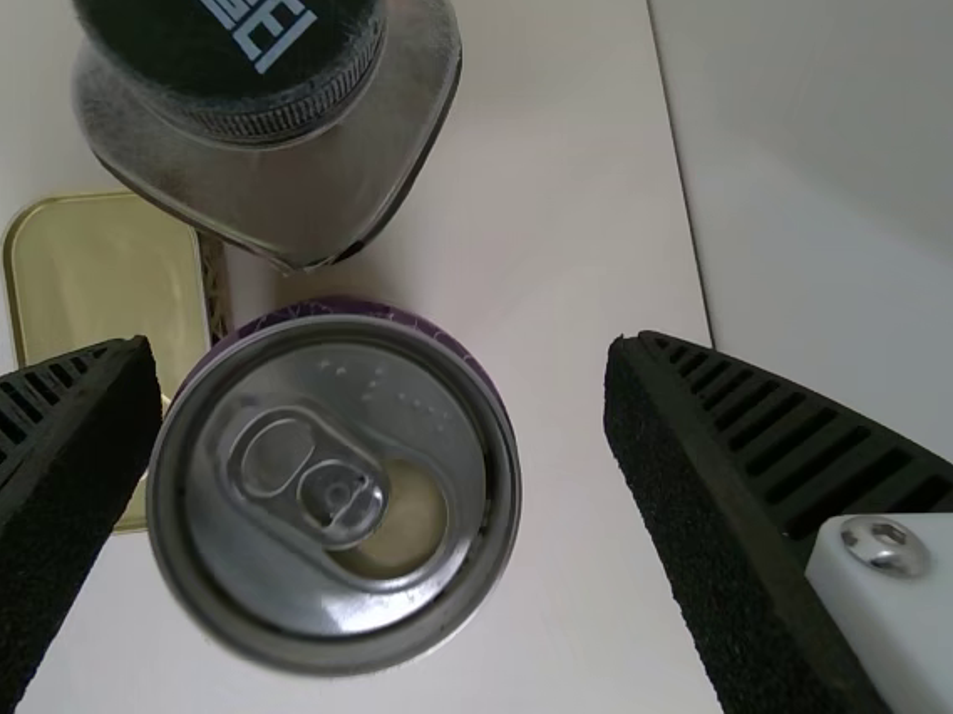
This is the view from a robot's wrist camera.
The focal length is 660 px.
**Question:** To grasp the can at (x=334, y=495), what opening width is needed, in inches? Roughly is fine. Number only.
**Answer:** 2

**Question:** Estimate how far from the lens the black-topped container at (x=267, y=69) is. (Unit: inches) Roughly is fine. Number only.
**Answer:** 3

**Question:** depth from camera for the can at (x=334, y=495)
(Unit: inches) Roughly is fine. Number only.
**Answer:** 4

